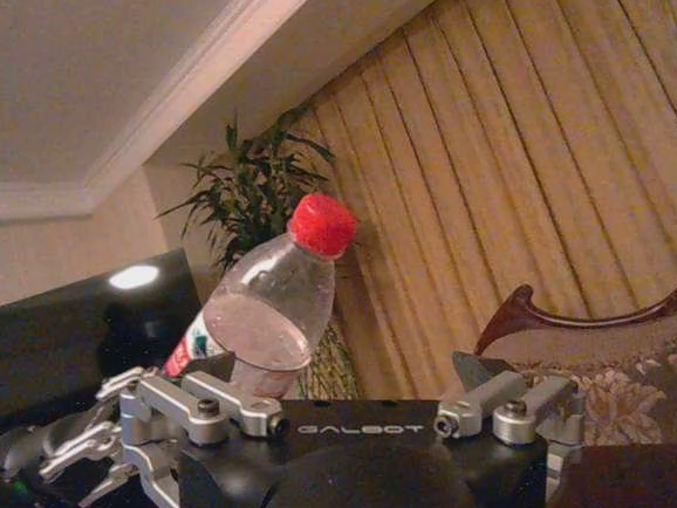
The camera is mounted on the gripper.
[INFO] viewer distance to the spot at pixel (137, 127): 263 cm.
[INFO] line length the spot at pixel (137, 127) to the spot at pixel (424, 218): 174 cm.
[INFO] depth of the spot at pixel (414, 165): 251 cm.
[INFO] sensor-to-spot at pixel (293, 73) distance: 244 cm.
